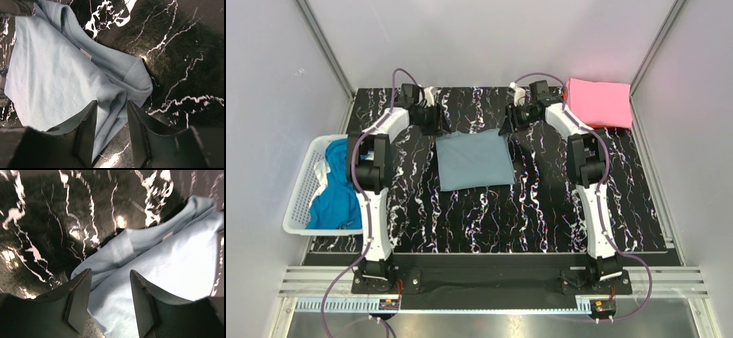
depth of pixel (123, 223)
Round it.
0.18 metres
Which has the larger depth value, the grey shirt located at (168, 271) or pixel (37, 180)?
the grey shirt located at (168, 271)
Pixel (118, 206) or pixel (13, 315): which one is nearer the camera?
pixel (13, 315)
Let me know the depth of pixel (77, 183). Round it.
0.14 metres
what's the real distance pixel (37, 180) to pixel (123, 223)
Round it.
0.10 metres
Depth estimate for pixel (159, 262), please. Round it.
0.18 metres
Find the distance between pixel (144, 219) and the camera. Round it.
0.19 metres
